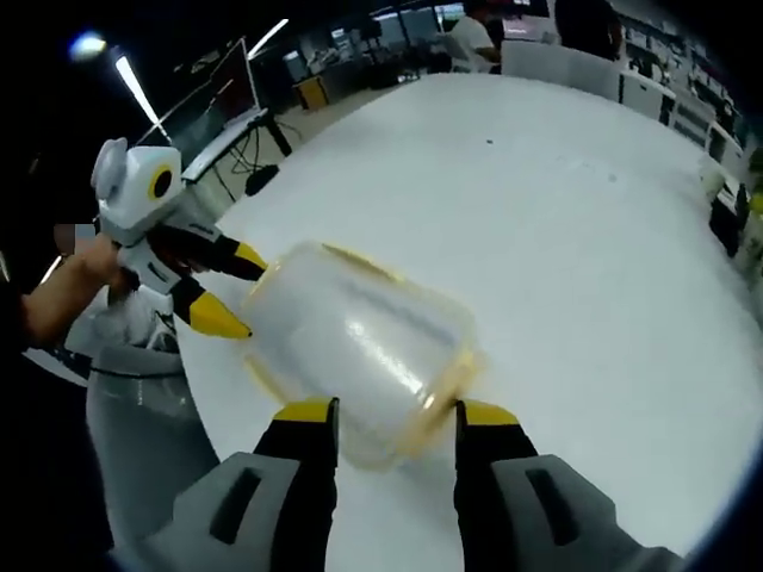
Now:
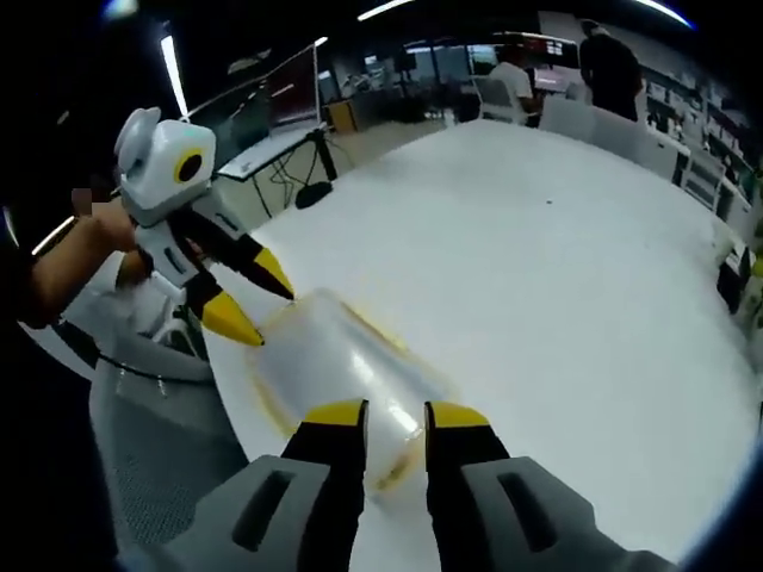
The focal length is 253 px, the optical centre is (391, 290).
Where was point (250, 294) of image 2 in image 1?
[208, 285]
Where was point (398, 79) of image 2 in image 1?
[366, 48]
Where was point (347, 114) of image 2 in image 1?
[318, 90]
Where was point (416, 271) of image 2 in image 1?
[337, 237]
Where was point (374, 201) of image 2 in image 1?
[313, 174]
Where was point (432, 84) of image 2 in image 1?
[402, 48]
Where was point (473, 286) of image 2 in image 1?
[390, 245]
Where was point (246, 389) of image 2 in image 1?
[203, 371]
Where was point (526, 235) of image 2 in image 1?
[459, 181]
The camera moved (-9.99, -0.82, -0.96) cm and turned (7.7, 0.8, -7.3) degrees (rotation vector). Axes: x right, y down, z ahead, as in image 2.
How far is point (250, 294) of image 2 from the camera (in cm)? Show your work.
In image 1: (208, 285)
Lens distortion: too large to triangulate
Estimated depth ≈ 37.4 cm
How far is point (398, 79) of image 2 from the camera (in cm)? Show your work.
In image 1: (366, 48)
Lens distortion: too large to triangulate
Estimated depth ≈ 349.5 cm
